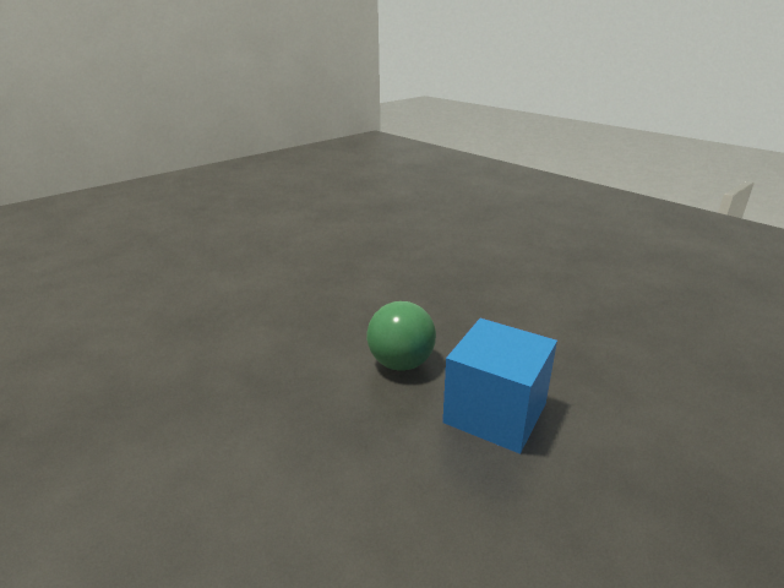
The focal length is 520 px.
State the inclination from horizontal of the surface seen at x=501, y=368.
approx. 0°
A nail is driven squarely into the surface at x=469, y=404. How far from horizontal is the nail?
approx. 0°
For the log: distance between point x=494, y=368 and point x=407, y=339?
approx. 6 cm
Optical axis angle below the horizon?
approx. 30°
